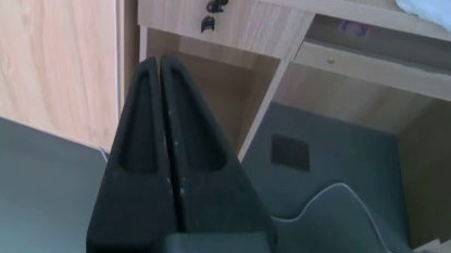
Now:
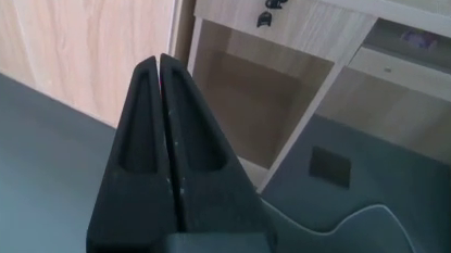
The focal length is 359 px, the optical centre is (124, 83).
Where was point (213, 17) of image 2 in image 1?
[157, 25]
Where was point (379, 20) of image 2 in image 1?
[317, 15]
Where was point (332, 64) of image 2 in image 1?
[278, 61]
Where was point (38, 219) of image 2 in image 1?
[4, 251]
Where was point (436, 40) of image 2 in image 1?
[370, 28]
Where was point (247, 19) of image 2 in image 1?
[190, 24]
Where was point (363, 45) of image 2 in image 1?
[305, 39]
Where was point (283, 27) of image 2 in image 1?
[227, 30]
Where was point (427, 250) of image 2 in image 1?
[384, 220]
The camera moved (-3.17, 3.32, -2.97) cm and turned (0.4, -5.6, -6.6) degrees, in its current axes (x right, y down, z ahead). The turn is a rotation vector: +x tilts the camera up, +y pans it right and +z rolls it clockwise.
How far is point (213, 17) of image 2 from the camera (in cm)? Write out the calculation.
In image 1: (157, 25)
Lens distortion: small
Without the rotation = (157, 25) rotated by (-0.4, 5.6, 6.6) degrees = (199, 33)
Disparity in y = 33 − 17 = 16 px
Pixels from centre = 33 − 83 = -50 px
Depth = (focal length × move down − pixels from centre × move ahead) / disparity = (359 × 3.32 − (-50) × (-2.97)) / 16 = (1191.88 − 148.5) / 16 = 1043.38 / 16 = 65.2 cm
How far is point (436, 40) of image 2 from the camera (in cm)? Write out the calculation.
In image 1: (370, 28)
Lens distortion: small
Without the rotation = (370, 28) rotated by (-0.4, 5.6, 6.6) degrees = (430, 59)
Disparity in y = 59 − 40 = 19 px
Pixels from centre = 59 − 83 = -24 px
Depth = (focal length × move down − pixels from centre × move ahead) / disparity = (359 × 3.32 − (-24) × (-2.97)) / 19 = (1191.88 − 71.28) / 19 = 1120.6 / 19 = 59.0 cm
